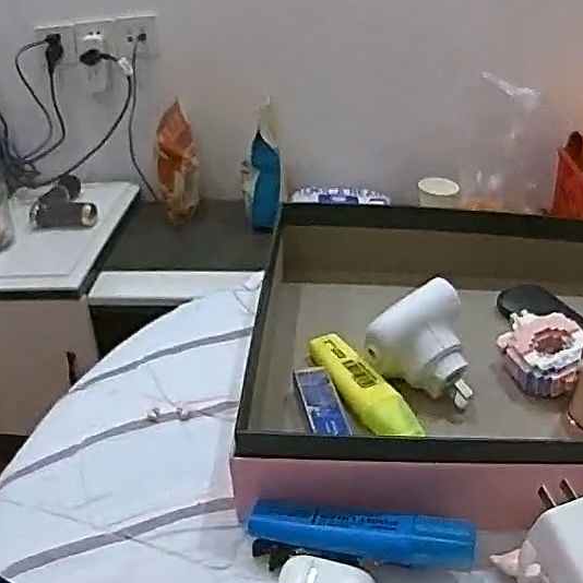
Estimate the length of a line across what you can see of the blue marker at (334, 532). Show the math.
True span ≈ 10.3 cm
Endpoints: (247, 524), (475, 546)
Span in pixels = √((475 − 247)² + (546 − 524)²) = 229 px
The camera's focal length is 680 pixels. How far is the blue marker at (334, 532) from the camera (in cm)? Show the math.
Depth = focal length × true span / span in pixels = 680 × 10.3 / 229 = 30.6 cm
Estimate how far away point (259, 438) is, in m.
0.296
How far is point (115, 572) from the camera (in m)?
0.301
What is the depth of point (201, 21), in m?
1.103
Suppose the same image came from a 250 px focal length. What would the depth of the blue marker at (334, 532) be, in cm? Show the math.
Depth = focal length × true span / span in pixels = 250 × 10.3 / 229 = 11.2 cm
